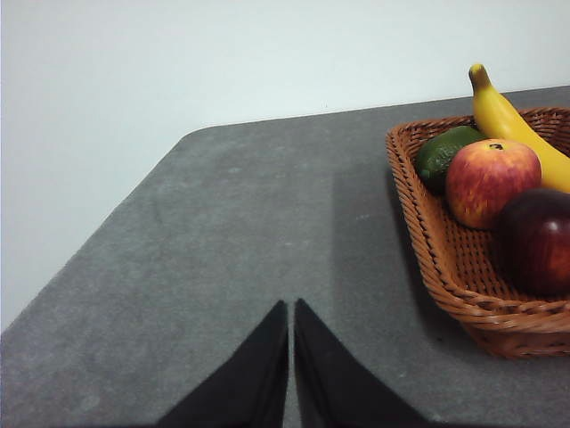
### Is the red-orange fruit located at column 490, row 181 out past 50 centimeters from the camera? Reply YES or NO.
NO

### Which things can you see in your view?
A brown woven basket, a banana, a dark green fruit, a red-and-yellow fruit, a dark red fruit and a grey surface.

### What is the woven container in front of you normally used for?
It is normally used for holding or carrying things such as fruit.

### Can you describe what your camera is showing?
A brown woven basket holding a banana and other fruit sits at the right side of a mostly empty dark grey surface, with a pale plain background behind it.

### I need to know which of the spot at column 525, row 101 and the dark maroon plum located at column 536, row 242 is farther from the camera.
The spot at column 525, row 101

### I need to know which is nearer the camera, the wicker basket located at column 436, row 259 or the green fruit located at column 447, row 154.
The wicker basket

